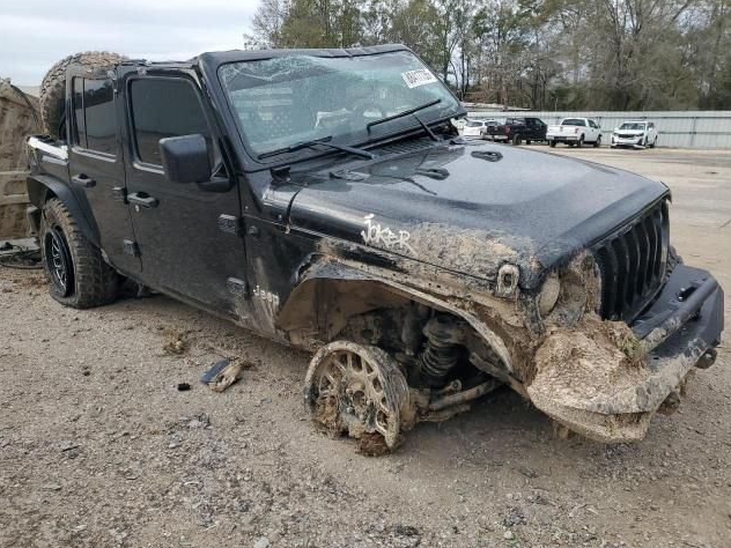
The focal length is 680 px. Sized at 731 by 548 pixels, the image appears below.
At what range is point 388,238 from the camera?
3.00 meters

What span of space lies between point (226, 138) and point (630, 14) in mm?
49469

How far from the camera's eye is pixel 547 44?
52.7 meters

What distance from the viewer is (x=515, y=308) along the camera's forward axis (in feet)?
8.69

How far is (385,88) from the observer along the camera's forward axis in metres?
4.31

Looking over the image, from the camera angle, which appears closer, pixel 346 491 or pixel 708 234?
pixel 346 491

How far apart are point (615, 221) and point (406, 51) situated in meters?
2.38

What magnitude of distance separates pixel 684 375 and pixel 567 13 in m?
53.3

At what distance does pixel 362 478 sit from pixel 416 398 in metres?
0.46

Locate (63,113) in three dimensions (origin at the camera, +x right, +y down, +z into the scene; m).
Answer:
(-2.48, -1.31, 5.59)

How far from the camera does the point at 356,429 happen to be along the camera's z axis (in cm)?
349

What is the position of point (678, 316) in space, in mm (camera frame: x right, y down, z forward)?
(1477, 199, 3223)

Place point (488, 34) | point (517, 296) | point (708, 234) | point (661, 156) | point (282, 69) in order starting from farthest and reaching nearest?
point (488, 34)
point (661, 156)
point (708, 234)
point (282, 69)
point (517, 296)

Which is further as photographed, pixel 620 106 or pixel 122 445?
pixel 620 106

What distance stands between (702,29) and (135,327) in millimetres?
48691

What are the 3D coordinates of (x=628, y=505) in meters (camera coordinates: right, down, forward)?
(1.19, 1.05, 3.09)

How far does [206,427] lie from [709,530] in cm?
254

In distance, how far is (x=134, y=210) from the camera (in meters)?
4.58

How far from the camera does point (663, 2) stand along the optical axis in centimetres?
4482

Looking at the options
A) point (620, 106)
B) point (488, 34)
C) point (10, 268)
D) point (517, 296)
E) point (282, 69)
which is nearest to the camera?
point (517, 296)

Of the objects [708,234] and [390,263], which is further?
[708,234]

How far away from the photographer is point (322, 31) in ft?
144

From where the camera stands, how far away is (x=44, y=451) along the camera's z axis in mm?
3583
